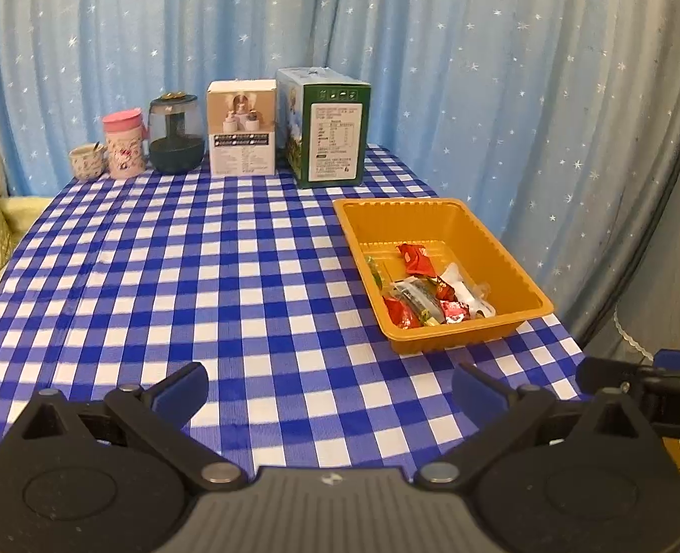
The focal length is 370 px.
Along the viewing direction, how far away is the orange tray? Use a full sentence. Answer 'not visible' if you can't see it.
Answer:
From the lens, the orange tray is about 0.434m away.
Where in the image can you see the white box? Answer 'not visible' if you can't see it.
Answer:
(241, 127)
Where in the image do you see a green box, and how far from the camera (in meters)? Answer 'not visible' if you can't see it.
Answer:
(329, 127), 0.627m
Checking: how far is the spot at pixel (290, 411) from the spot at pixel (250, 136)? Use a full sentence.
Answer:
Measured point to point, the spot at pixel (290, 411) and the spot at pixel (250, 136) are 0.541m apart.
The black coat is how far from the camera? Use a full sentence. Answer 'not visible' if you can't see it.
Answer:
not visible
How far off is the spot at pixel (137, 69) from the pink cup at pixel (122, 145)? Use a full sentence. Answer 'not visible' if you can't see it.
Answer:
Between the pink cup at pixel (122, 145) and the spot at pixel (137, 69), the distance is 0.358m.
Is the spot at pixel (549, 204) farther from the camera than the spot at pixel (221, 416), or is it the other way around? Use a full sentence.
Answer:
Of the spot at pixel (549, 204) and the spot at pixel (221, 416), the one with the larger depth is the spot at pixel (549, 204).
